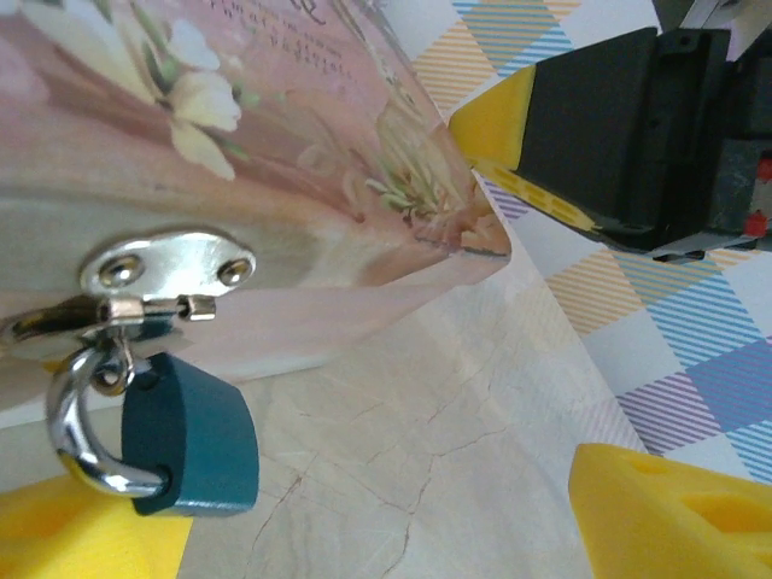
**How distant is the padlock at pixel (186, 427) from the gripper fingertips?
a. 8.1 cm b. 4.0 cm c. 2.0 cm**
b

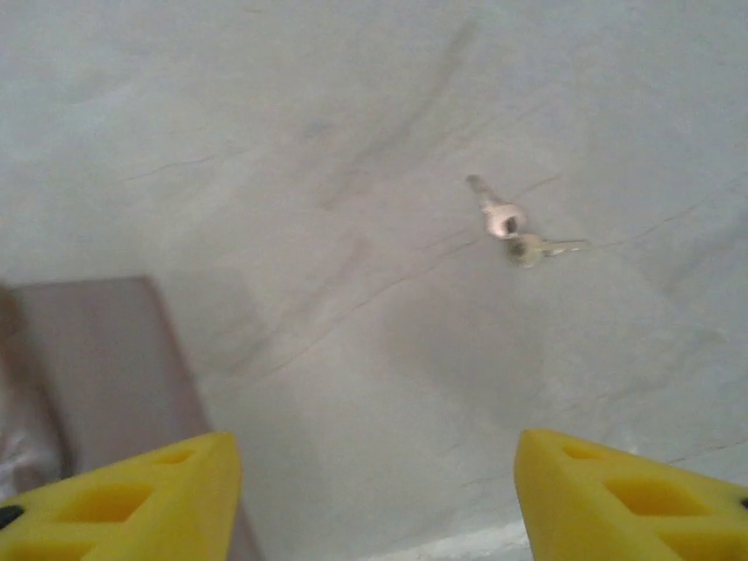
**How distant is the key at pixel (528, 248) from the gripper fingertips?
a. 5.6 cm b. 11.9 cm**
b

